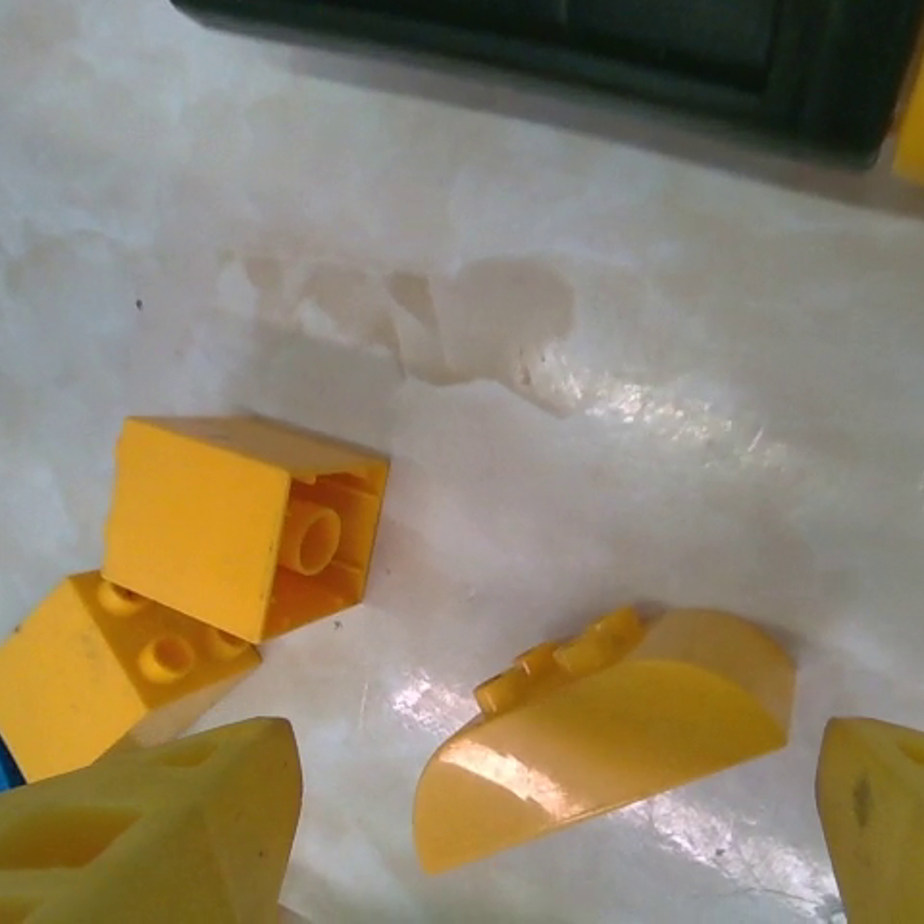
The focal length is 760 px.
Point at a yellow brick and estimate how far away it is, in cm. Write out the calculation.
Position in the image: (243, 518)
Edge pixels: (114, 500), (371, 554)
Size in pixels = sqrt((371 - 114)^2 + (554 - 500)^2) = 263 px
True size ≈ 4.8 cm
Distance from the camera = focal length * true size / size in pixels = 760 * 4.8 / 263 = 13.9 cm
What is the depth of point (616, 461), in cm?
14.0
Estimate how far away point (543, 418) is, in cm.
14.4
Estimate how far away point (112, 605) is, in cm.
14.7
